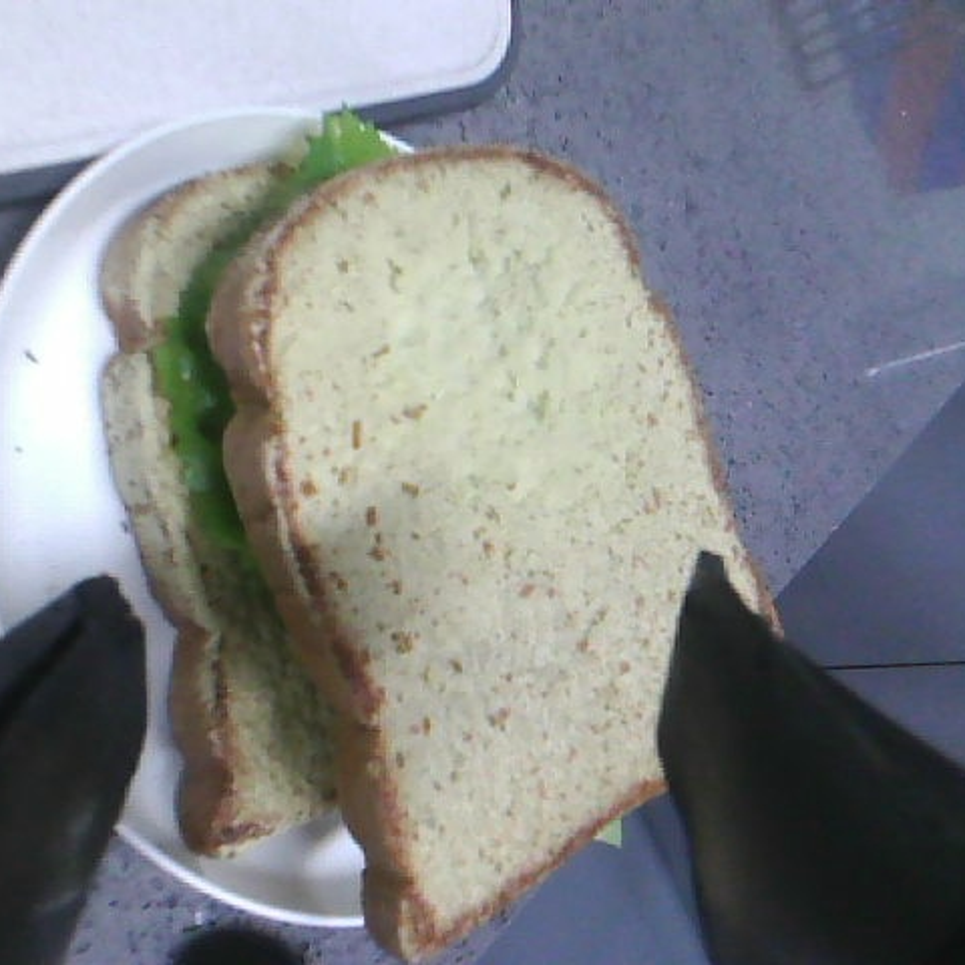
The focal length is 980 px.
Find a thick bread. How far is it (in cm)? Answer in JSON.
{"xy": [473, 463], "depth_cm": 19.6}
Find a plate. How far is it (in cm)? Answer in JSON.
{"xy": [49, 527], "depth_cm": 19.5}
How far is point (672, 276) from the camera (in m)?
0.369
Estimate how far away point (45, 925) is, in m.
0.091
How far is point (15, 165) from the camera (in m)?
0.203
